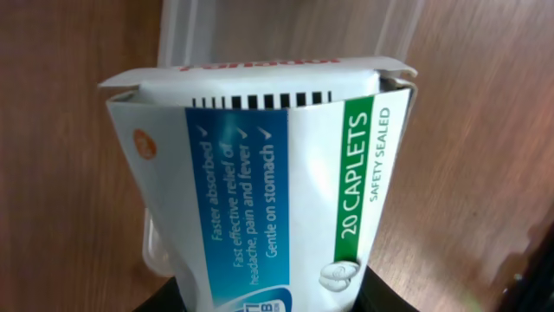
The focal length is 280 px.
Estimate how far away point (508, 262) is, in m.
0.332
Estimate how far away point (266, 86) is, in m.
0.049
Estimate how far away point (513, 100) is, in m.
0.272
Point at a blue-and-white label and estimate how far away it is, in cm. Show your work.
Position in the image: (239, 139)
Edges: (199, 208), (287, 206)
Size in the image = √((287 - 199)² + (208 - 206)²) = 88 px
Real size ≈ 1.6 cm
Depth = focal length × real size / size in the image = 280 × 1.6 / 88 = 5.1 cm
